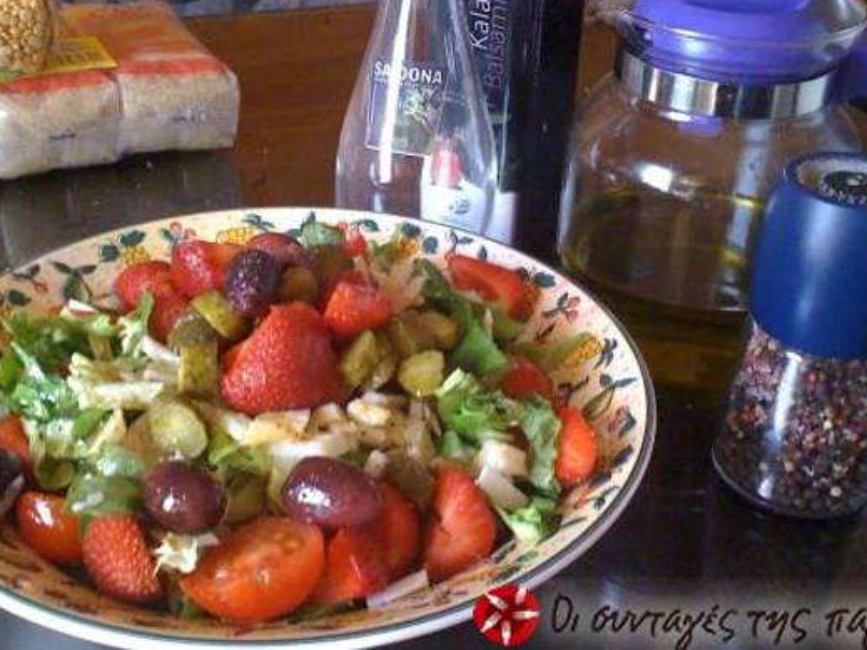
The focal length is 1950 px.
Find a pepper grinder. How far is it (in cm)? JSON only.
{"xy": [824, 336], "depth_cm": 73.0}
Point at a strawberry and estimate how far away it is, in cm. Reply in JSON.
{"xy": [284, 365], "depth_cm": 71.8}
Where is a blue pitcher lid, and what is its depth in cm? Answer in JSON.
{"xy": [734, 22], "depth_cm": 78.3}
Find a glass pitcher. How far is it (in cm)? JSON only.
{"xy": [722, 141], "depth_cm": 84.3}
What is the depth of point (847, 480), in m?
0.75
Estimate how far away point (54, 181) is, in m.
1.00
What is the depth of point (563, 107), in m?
0.91
